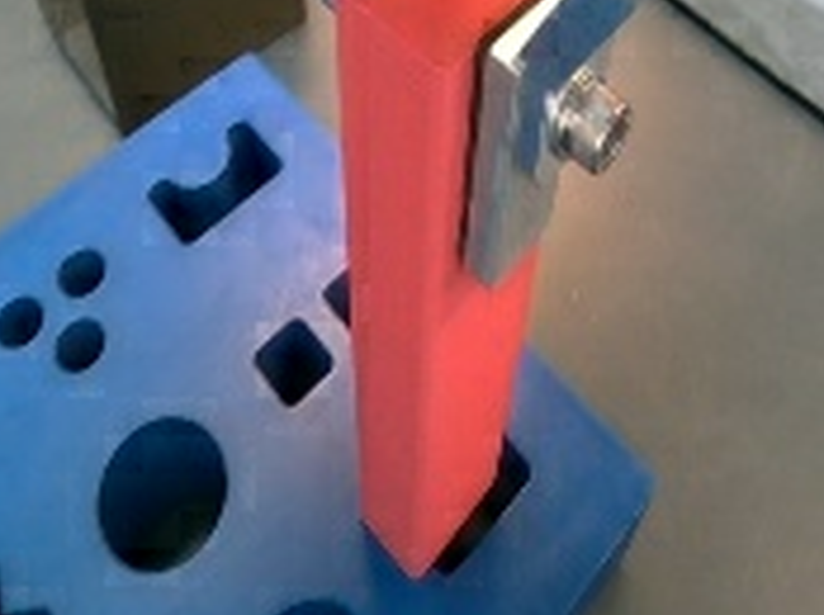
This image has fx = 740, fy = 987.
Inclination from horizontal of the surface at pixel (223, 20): 89°
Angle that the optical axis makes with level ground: 53°
